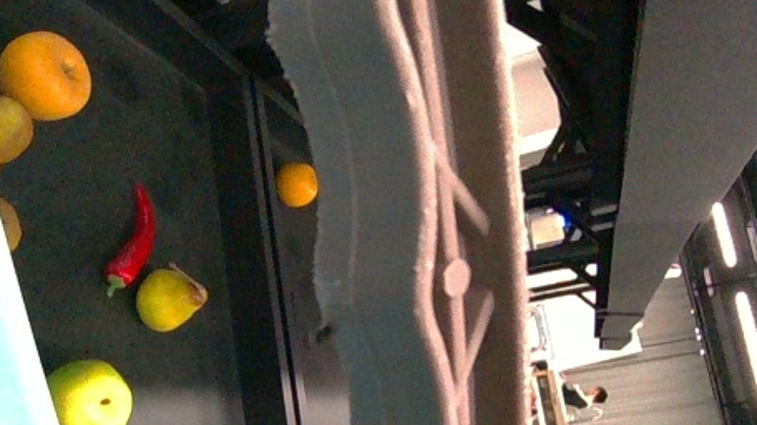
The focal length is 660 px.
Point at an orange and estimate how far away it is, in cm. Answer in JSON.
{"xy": [43, 72], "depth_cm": 60.4}
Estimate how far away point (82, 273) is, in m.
0.68
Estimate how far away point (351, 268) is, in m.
0.07
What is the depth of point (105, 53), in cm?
78.2
